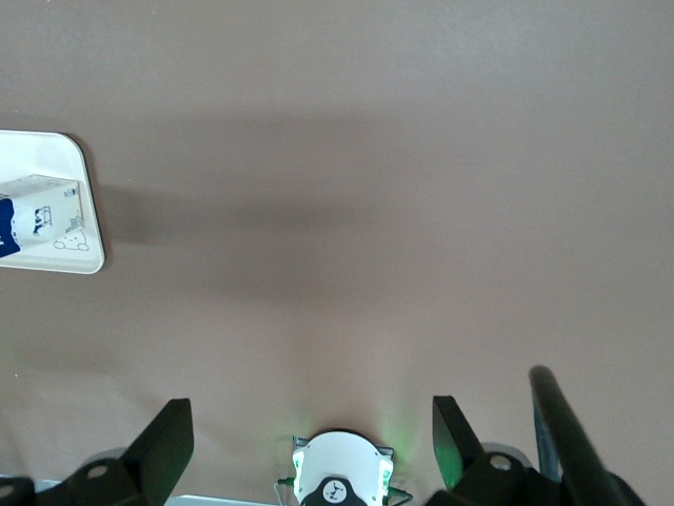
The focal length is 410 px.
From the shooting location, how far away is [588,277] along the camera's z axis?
0.567 meters

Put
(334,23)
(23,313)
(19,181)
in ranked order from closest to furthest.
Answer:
(334,23) < (19,181) < (23,313)

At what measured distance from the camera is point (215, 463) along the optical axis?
2.693ft

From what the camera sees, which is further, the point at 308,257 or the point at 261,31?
the point at 308,257

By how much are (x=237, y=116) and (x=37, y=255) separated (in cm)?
41.7

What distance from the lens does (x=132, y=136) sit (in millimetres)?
564

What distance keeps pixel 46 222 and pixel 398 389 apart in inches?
22.98

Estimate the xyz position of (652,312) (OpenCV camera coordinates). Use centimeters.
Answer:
(44.7, 8.3, 57.7)

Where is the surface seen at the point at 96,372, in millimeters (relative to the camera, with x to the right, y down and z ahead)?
(-455, 221, 756)

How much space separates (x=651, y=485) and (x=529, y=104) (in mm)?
695

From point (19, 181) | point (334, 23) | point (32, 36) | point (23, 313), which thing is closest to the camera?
point (334, 23)

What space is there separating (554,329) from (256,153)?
504mm

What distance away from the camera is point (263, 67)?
509 mm

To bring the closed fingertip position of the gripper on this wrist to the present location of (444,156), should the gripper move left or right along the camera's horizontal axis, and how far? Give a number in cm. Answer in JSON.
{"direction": "right", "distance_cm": 14.7}

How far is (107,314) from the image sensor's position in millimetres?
697

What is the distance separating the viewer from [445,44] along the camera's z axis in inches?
18.68

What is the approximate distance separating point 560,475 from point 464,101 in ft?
1.551

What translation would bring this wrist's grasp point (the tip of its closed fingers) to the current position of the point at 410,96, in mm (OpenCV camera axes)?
(98, -255, 338)

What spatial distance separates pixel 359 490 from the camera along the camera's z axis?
2.169ft

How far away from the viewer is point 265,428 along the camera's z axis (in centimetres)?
76.3

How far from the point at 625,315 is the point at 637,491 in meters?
0.372

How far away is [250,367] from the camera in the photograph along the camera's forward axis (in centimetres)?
70.7

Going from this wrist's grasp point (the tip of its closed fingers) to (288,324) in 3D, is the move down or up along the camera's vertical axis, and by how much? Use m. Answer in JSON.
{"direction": "down", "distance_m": 0.052}

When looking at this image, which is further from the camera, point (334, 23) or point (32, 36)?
point (32, 36)

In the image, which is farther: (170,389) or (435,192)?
(170,389)

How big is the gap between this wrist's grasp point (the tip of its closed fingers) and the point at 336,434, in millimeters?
629

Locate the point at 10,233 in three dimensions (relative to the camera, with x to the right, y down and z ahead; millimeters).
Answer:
(-411, -26, 503)
